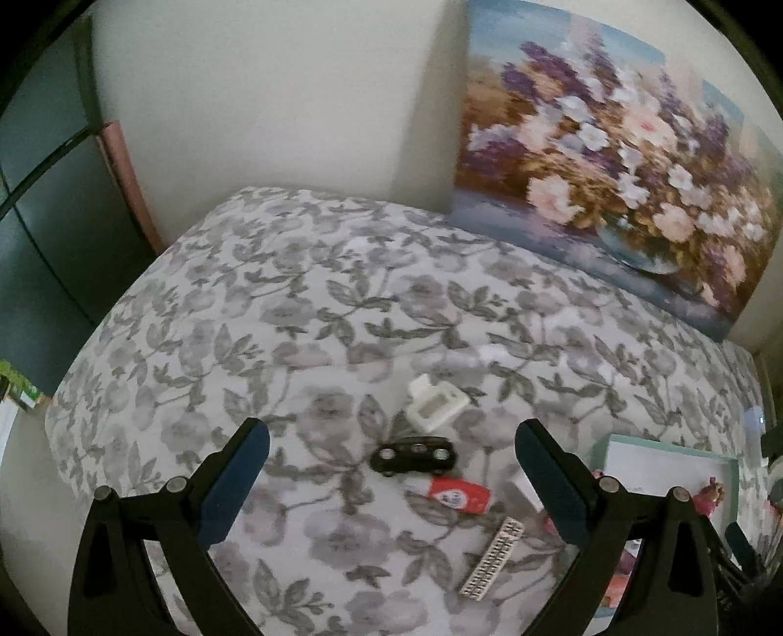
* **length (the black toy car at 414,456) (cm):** 7.1
